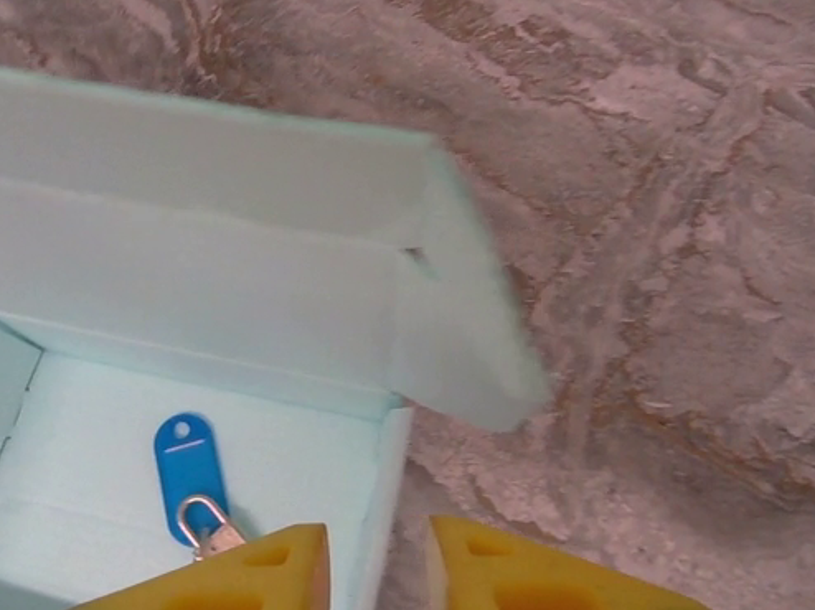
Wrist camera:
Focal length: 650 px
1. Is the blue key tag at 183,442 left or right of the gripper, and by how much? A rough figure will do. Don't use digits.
Left seven centimetres
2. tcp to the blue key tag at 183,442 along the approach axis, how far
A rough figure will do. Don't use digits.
Thirteen centimetres
